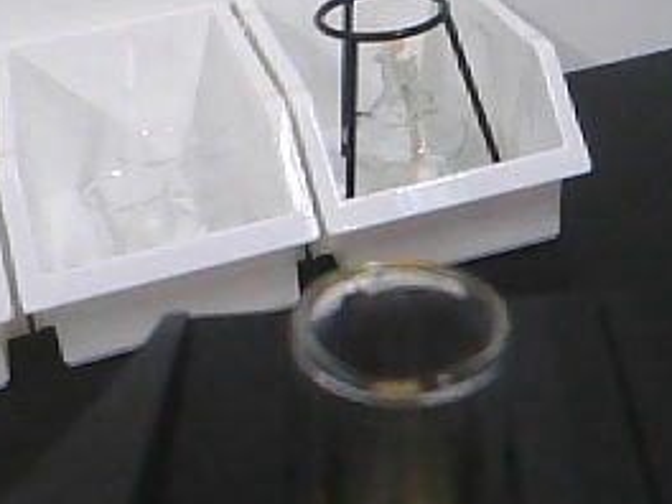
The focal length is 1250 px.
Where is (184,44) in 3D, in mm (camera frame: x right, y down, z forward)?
(-100, -136, 821)

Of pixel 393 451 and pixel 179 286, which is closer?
pixel 393 451

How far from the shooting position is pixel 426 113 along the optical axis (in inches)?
30.19

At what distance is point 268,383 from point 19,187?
1.849 feet

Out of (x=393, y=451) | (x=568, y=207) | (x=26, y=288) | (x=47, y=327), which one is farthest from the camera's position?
(x=568, y=207)

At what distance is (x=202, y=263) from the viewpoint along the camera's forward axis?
0.648m

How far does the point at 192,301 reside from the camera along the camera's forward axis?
2.221ft

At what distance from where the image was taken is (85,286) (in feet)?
2.097

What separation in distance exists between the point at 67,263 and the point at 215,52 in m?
0.165

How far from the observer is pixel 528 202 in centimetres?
70.6

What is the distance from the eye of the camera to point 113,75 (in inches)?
32.27

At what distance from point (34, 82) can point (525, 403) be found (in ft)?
2.427

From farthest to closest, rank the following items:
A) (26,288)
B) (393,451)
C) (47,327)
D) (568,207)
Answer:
(568,207) > (47,327) > (26,288) > (393,451)

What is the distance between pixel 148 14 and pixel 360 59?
6.86 inches

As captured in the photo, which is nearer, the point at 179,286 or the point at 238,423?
the point at 238,423

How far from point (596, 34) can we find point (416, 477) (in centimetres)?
86.0

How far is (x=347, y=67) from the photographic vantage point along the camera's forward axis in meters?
0.708

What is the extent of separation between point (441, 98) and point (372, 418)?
2.237 feet

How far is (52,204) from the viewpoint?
78.0 cm

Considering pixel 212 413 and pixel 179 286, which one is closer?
pixel 212 413

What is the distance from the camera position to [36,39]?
0.800m

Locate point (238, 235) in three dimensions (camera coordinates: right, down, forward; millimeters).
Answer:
(-50, -9, 652)

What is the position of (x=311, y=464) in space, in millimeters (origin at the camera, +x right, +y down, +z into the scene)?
(-2, 15, 96)
